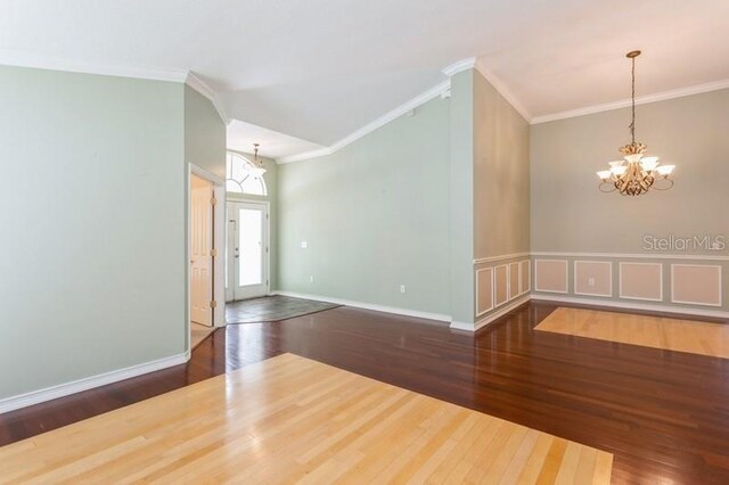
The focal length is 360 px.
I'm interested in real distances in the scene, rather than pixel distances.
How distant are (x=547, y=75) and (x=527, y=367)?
3943 mm

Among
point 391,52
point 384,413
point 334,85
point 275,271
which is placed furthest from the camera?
point 275,271

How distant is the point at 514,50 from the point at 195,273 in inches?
198

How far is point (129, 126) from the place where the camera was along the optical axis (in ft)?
10.6

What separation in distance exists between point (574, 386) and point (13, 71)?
5.12 m

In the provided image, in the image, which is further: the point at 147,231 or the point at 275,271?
the point at 275,271

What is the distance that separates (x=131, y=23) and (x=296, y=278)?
18.4 feet

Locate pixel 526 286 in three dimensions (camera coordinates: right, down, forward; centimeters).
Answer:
(303, 82, 663)

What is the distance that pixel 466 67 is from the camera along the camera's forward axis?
455 cm

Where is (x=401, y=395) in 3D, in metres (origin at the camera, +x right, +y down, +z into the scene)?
(0.30, 1.22, 2.84)

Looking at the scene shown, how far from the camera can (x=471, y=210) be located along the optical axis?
4.62 m

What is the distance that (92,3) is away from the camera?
2410 mm

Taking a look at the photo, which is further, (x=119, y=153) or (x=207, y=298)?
(x=207, y=298)

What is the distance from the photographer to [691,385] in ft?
9.81

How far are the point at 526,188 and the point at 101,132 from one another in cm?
638

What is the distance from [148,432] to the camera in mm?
2332

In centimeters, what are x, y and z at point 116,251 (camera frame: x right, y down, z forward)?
(-221, 8, 318)

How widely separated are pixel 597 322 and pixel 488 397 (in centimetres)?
331

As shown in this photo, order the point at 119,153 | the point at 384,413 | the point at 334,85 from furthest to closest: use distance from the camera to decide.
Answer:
the point at 334,85 → the point at 119,153 → the point at 384,413

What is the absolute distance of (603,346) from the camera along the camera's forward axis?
13.2 ft

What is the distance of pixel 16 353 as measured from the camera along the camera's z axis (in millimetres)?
2705

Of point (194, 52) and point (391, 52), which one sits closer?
point (194, 52)

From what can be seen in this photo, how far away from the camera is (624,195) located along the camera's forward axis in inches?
235
